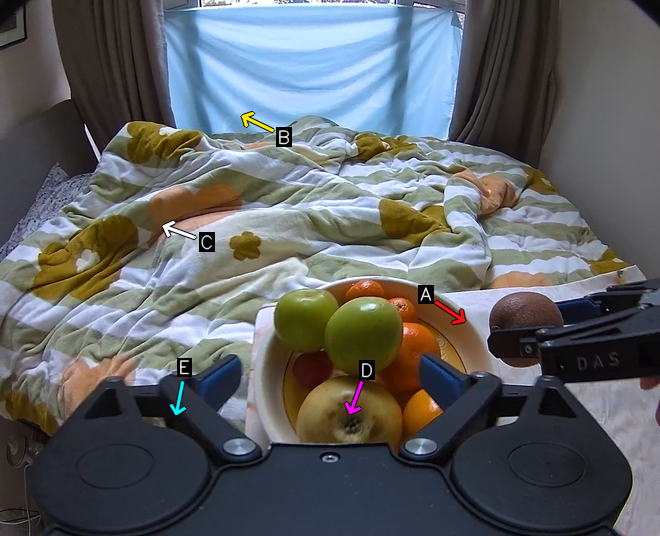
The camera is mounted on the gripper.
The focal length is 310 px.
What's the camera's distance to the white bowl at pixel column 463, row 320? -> 252 millimeters
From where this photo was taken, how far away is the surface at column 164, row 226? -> 648 millimeters
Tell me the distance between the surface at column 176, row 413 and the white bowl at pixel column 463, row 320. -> 239 millimeters
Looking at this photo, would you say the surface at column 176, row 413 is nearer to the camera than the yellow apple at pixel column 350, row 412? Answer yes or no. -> Yes
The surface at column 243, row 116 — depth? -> 1176 millimeters
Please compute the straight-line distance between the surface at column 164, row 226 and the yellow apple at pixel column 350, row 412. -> 663 millimeters
